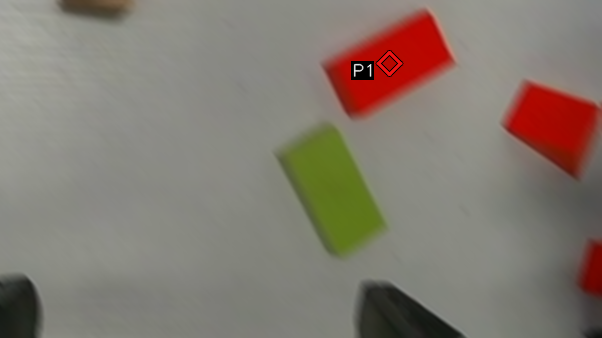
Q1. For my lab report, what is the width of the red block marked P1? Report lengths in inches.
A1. 1.0 inches

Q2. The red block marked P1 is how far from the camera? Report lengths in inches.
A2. 12.8 inches

